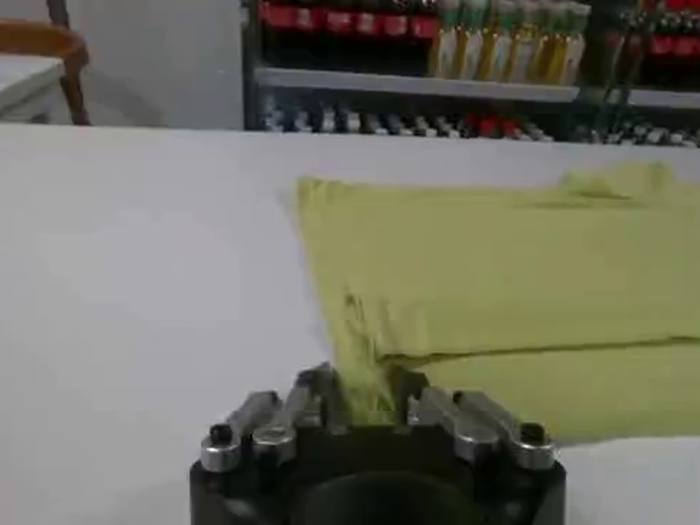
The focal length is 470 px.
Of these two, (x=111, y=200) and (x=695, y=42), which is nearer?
(x=111, y=200)

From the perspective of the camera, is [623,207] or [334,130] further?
[334,130]

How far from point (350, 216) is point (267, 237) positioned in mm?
73

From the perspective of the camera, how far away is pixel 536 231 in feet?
1.28

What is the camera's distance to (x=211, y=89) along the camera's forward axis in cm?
171.7

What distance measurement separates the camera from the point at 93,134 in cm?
49.2

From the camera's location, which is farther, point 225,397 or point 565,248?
point 565,248

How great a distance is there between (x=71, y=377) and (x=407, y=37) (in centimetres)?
121.1

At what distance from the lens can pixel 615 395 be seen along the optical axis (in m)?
0.24

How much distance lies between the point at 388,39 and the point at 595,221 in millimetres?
972

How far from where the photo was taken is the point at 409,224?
1.248 ft

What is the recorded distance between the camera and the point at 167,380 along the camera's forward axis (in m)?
0.22

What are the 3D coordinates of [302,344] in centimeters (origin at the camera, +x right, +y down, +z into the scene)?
(-2.6, 4.4, 25.3)

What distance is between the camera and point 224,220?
36.4cm

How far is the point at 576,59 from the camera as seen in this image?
51.41 inches

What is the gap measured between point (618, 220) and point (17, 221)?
0.49m

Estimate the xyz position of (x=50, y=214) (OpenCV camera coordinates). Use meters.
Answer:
(-0.227, -0.036, 0.346)

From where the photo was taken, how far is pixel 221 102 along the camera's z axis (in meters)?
1.75

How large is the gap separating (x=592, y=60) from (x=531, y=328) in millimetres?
1291

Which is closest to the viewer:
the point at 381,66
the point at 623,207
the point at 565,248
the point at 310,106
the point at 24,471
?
the point at 24,471

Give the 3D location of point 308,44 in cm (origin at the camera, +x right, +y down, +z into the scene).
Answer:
(-10.7, -55.5, 120.1)

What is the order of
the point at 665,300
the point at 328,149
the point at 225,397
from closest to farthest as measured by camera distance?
the point at 225,397, the point at 665,300, the point at 328,149

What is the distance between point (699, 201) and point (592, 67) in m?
0.99
